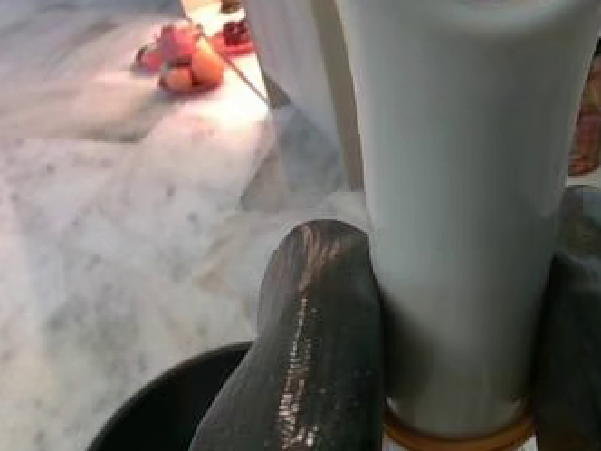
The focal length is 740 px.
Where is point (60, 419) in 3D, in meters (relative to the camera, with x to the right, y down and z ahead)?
(-0.329, 0.270, 1.084)

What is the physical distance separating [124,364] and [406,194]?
44.00 inches

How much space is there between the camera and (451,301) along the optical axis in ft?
0.249

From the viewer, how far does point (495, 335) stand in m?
0.079

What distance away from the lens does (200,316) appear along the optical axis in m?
1.178

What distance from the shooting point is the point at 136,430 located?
70.6cm

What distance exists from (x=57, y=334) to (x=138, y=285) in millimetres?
143

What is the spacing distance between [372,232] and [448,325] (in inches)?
0.51

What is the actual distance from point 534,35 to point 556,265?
0.032 metres

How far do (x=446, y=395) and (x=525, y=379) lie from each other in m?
0.011

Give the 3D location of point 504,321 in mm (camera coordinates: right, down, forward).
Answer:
(22, 10, 78)

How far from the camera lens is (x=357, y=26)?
0.063m

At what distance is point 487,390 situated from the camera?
0.280ft

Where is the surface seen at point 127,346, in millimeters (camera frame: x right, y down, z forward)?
(-257, 183, 1165)

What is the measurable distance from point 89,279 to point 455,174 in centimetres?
129.6

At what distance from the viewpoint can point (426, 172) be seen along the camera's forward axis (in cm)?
6.8

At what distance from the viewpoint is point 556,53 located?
60mm

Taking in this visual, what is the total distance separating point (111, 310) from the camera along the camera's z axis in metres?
1.237
